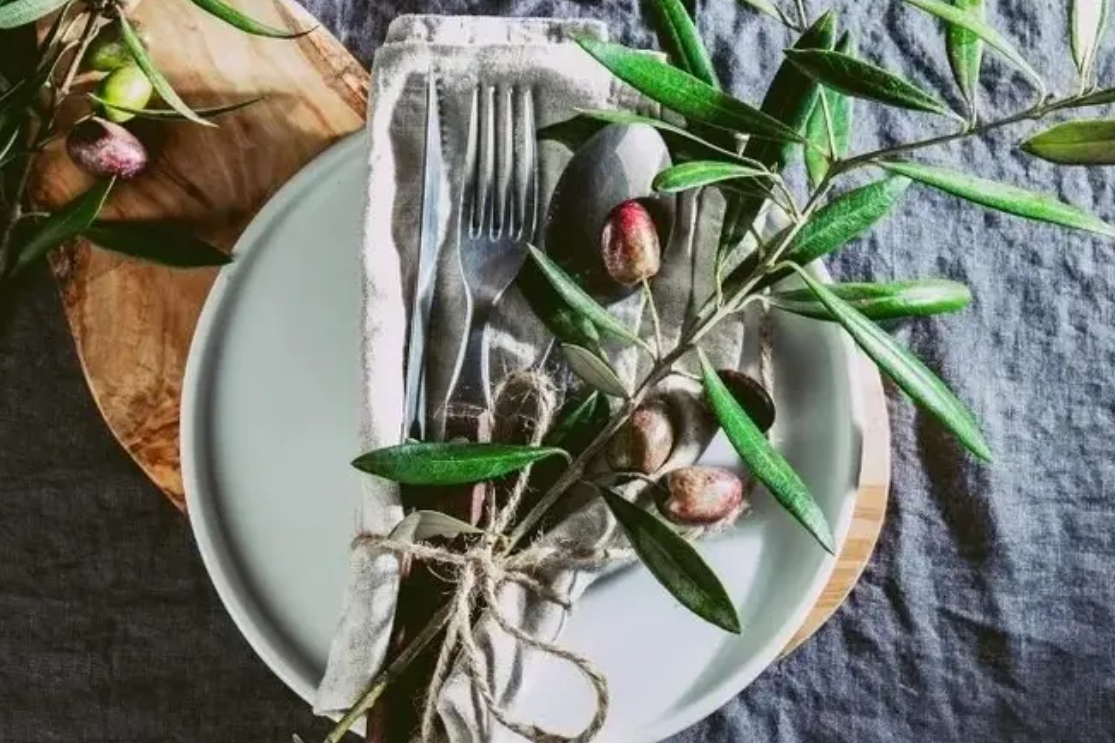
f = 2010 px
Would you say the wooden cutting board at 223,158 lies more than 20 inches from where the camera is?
yes
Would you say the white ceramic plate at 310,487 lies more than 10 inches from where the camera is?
yes
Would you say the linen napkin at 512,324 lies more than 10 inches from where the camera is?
yes
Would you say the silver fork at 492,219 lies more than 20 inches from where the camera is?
yes
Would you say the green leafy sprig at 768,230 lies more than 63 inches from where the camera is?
no
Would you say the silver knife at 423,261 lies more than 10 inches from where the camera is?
yes
